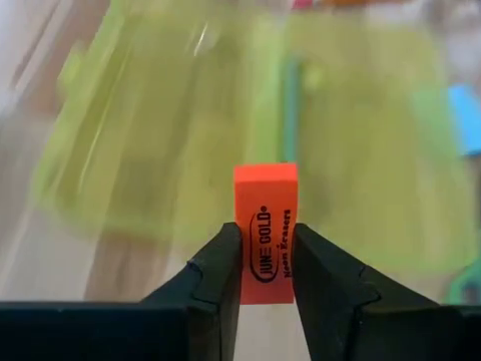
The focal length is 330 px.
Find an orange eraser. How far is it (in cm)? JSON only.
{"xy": [266, 233], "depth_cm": 10.0}
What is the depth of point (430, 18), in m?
0.395
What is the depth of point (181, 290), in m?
0.063
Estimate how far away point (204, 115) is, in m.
0.261
